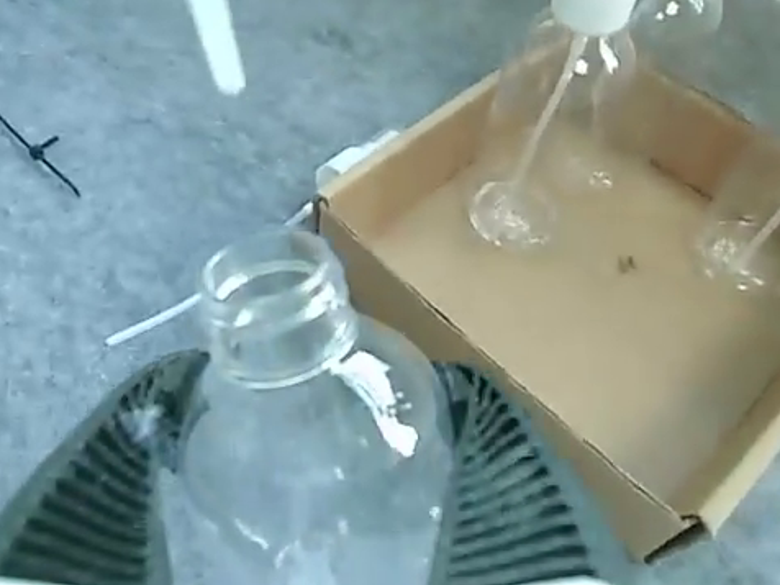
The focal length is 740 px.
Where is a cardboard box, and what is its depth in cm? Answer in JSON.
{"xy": [669, 380], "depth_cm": 25.8}
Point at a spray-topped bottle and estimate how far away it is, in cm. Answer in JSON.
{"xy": [574, 66], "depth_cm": 23.1}
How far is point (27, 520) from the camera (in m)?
0.082
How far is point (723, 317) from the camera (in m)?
0.276
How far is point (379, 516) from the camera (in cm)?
10.9
